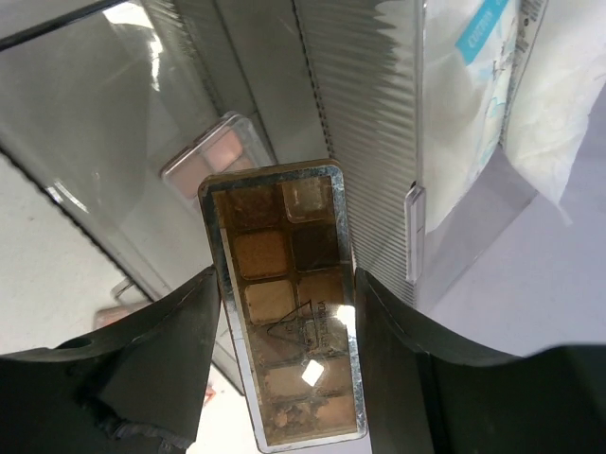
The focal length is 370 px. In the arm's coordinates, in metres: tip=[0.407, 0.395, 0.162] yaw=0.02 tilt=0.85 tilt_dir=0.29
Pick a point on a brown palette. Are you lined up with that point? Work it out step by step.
Brown palette: pixel (284, 313)
Where the gripper would land, going straight down: (287, 273)
Offset right in the picture ≈ -0.011 m
Offset up in the picture ≈ -0.006 m
Picture right, in the arm's axes = (cos(yaw), sin(yaw)) = (cos(0.02), sin(0.02)) = (1.000, 0.020)
Picture up, in the arm's axes = (-sin(yaw), cos(yaw)) = (-0.020, 1.000)
Move = offset right · picture right + offset up · picture up = -0.011 · (1.000, 0.020) + (-0.006) · (-0.020, 1.000) = (-0.011, -0.006) m
Target = tip + move = (0.407, 0.395) + (-0.011, -0.006) = (0.396, 0.389) m
Distance to move = √((-0.011)² + (-0.006)²) = 0.013 m
Lined up (within 0.02 m)? 0.013 < 0.02, so yes
